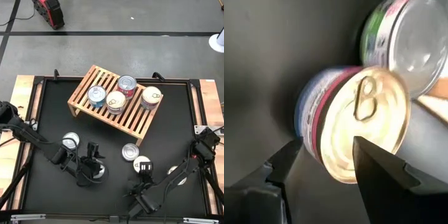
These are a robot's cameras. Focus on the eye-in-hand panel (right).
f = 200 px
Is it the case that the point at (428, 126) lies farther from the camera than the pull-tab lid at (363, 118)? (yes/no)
Yes
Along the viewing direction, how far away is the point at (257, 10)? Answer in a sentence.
It's 120 mm away.
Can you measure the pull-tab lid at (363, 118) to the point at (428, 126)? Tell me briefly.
About 190 mm.
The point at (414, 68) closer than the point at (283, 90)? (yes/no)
No
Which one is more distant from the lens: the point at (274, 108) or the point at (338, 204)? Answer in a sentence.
I'd go with the point at (338, 204).
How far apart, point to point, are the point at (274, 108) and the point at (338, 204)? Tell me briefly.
Just about 137 mm.
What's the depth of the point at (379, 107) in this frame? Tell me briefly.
Approximately 144 mm.
